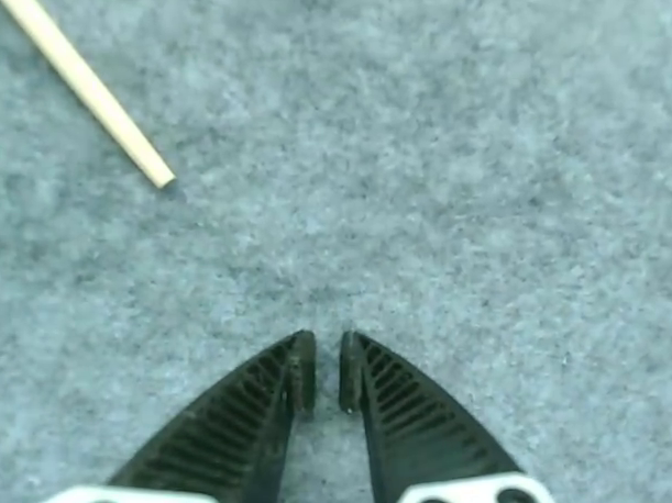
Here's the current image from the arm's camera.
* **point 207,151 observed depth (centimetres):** 11.2
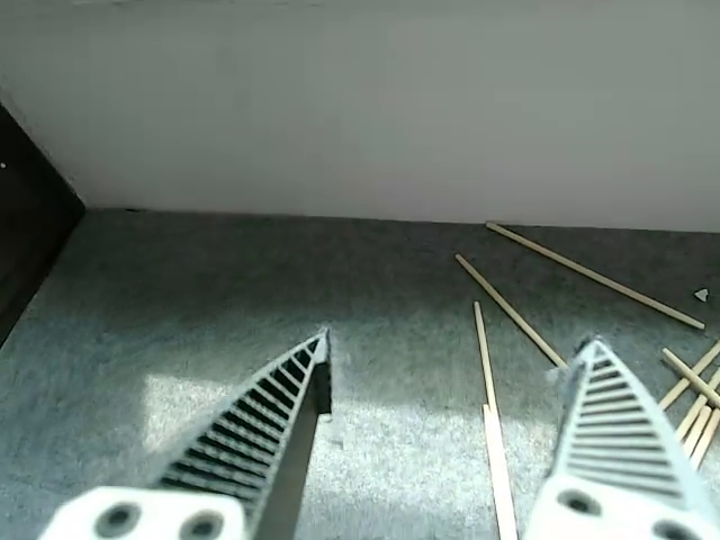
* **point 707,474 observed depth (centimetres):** 33.7
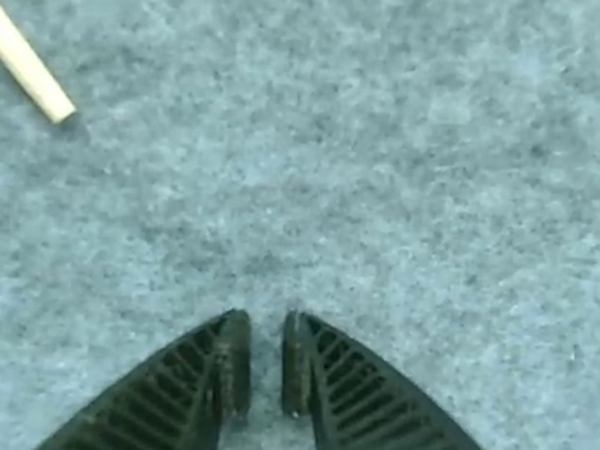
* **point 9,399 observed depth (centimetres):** 11.5
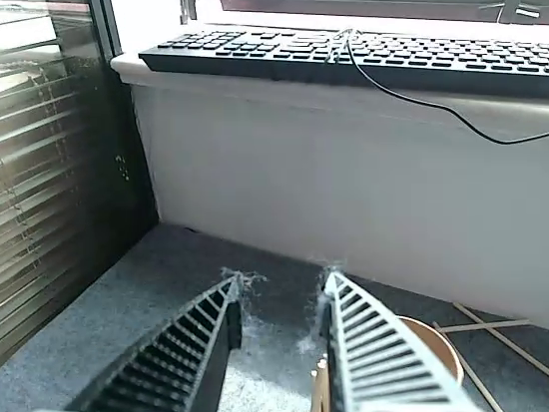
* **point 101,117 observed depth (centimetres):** 58.5
